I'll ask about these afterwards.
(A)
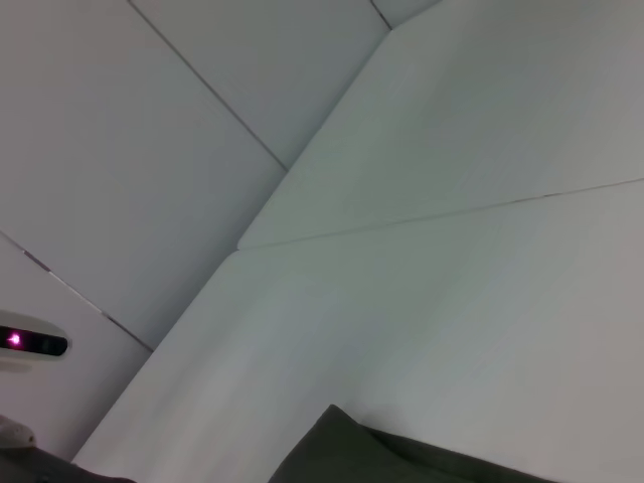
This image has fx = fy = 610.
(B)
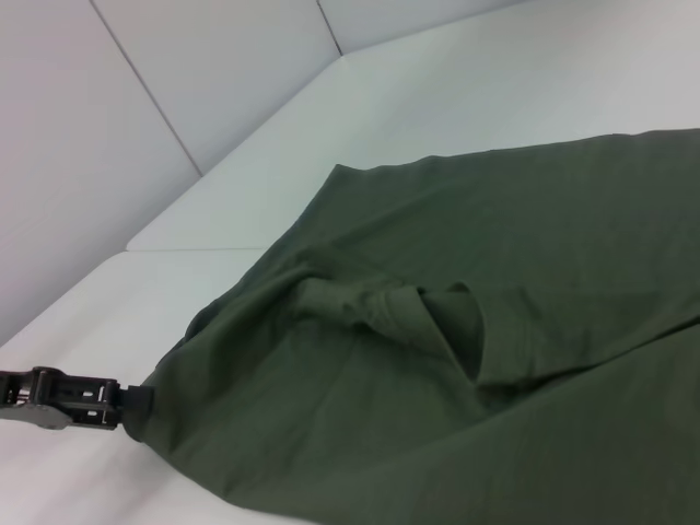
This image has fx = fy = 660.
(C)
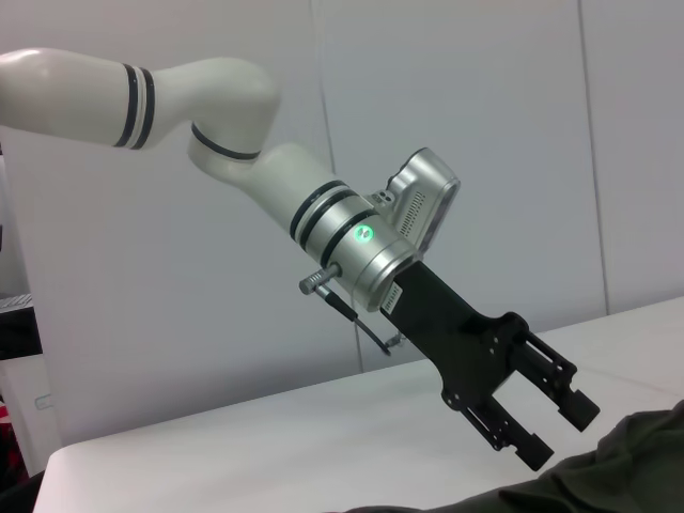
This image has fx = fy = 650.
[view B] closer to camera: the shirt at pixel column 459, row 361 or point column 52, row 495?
The shirt at pixel column 459, row 361
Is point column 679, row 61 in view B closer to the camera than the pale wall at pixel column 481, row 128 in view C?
Yes
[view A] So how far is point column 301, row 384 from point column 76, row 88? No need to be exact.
63 centimeters
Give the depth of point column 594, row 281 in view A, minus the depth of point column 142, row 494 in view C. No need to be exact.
-15 centimeters
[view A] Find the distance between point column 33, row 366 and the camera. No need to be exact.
91 centimeters
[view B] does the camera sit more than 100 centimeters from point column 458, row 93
No
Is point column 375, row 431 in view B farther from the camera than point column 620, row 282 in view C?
No
